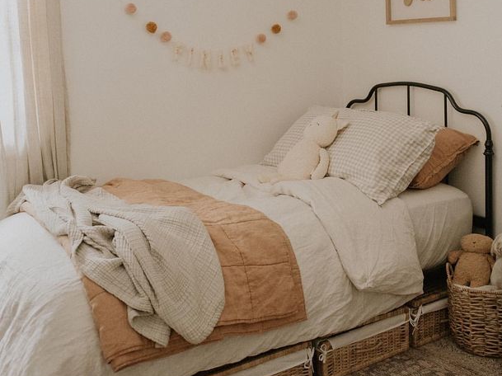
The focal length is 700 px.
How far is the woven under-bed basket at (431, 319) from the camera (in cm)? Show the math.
Endpoints: (429, 294), (429, 343)
True size: about 22.4 cm
Apparent size = 343 - 294 = 49 px
Distance from the camera = focal length * true size / apparent size = 700 * 22.4 / 49 = 320.0 cm
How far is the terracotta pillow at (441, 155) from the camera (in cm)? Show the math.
Endpoints: (462, 132), (410, 188)
True size: about 36.9 cm
Apparent size = sqrt((462 - 410)^2 + (188 - 132)^2) = 76 px
Distance from the camera = focal length * true size / apparent size = 700 * 36.9 / 76 = 339.9 cm
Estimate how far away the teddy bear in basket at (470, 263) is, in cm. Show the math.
Endpoints: (472, 233), (471, 287)
True size: about 24.1 cm
Apparent size = sqrt((472 - 471)^2 + (287 - 233)^2) = 54 px
Distance from the camera = focal length * true size / apparent size = 700 * 24.1 / 54 = 312.4 cm
